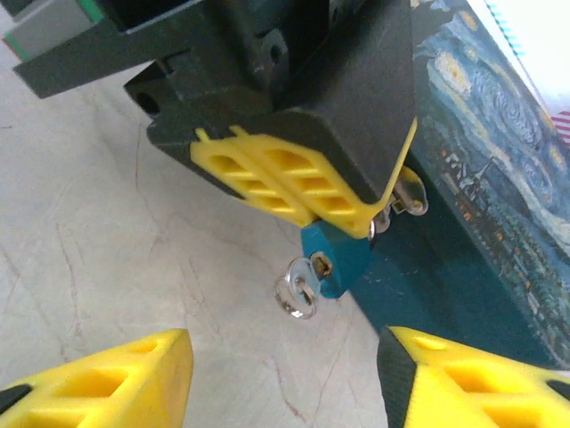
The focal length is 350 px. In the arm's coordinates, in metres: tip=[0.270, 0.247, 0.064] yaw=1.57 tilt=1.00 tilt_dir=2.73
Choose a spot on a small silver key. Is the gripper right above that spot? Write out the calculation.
Small silver key: at (298, 283)
Going straight down, the gripper lands at: (213, 356)
Offset right in the image ~ 0.003 m
Offset up in the image ~ 0.017 m
Image right, in the arm's axes = (cos(yaw), sin(yaw)) = (cos(1.57), sin(1.57)) = (0.001, 1.000)
Image up, in the arm's axes = (-sin(yaw), cos(yaw)) = (-1.000, 0.001)
Move = offset right * image right + offset up * image up = 0.003 * (0.001, 1.000) + 0.017 * (-1.000, 0.001) = (-0.017, 0.003) m
Target = tip + move = (0.270, 0.247) + (-0.017, 0.003) = (0.253, 0.250) m
Length of the move = sqrt((-0.017)**2 + 0.003**2) = 0.017 m
Lined up (within 0.02 m)? 0.017 < 0.02, so yes
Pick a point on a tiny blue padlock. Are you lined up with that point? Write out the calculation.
Tiny blue padlock: at (334, 254)
Going straight down, the gripper lands at: (213, 356)
Offset right in the image ~ 0.014 m
Offset up in the image ~ 0.026 m
Image right, in the arm's axes = (cos(yaw), sin(yaw)) = (cos(1.57), sin(1.57)) = (0.001, 1.000)
Image up, in the arm's axes = (-sin(yaw), cos(yaw)) = (-1.000, 0.001)
Move = offset right * image right + offset up * image up = 0.014 * (0.001, 1.000) + 0.026 * (-1.000, 0.001) = (-0.026, 0.014) m
Target = tip + move = (0.270, 0.247) + (-0.026, 0.014) = (0.244, 0.261) m
Length of the move = sqrt((-0.026)**2 + 0.014**2) = 0.030 m
Lined up (within 0.02 m)? 0.030 >= 0.02, so no
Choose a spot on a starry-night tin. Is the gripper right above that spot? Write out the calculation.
Starry-night tin: at (481, 178)
Going straight down, the gripper lands at: (213, 356)
Offset right in the image ~ 0.074 m
Offset up in the image ~ 0.061 m
Image right, in the arm's axes = (cos(yaw), sin(yaw)) = (cos(1.57), sin(1.57)) = (0.001, 1.000)
Image up, in the arm's axes = (-sin(yaw), cos(yaw)) = (-1.000, 0.001)
Move = offset right * image right + offset up * image up = 0.074 * (0.001, 1.000) + 0.061 * (-1.000, 0.001) = (-0.061, 0.074) m
Target = tip + move = (0.270, 0.247) + (-0.061, 0.074) = (0.209, 0.321) m
Length of the move = sqrt((-0.061)**2 + 0.074**2) = 0.096 m
Lined up (within 0.02 m)? 0.096 >= 0.02, so no
